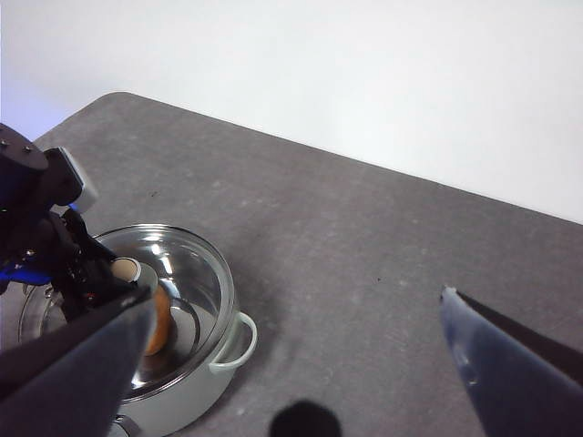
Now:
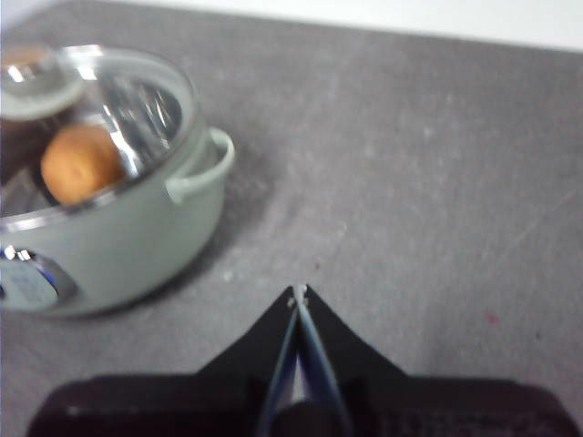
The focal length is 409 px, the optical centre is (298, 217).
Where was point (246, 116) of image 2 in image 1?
[262, 251]
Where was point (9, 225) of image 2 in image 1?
hidden
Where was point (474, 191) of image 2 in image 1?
[431, 348]
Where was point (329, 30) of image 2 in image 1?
[334, 163]
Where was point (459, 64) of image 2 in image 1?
[436, 214]
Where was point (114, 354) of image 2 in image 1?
out of view
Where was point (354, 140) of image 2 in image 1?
[345, 286]
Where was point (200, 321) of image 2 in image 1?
out of view
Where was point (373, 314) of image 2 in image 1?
out of view
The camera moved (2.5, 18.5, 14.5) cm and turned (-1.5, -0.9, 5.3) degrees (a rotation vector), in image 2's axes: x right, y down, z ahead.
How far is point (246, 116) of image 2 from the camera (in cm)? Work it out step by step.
Match in image 1: (262, 251)
Lens distortion: small
With the camera's turn undone = (262, 251) rotated by (1.5, 0.9, -5.3) degrees = (271, 243)
Parallax in y = 243 - 116 = 127 px
Pixels from centre = 243 - 217 = 26 px
Depth = (focal length · move down - pixels from centre · move ahead) / parallax = (409 · 18.5 - 26 · 14.5) / 127 = (7566.5 - 377) / 127 = 7189.5 / 127 = 56.6 cm
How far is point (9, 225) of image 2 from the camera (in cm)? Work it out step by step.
Match in image 1: hidden, so can't triangulate
Depth ≈ 26.5 cm
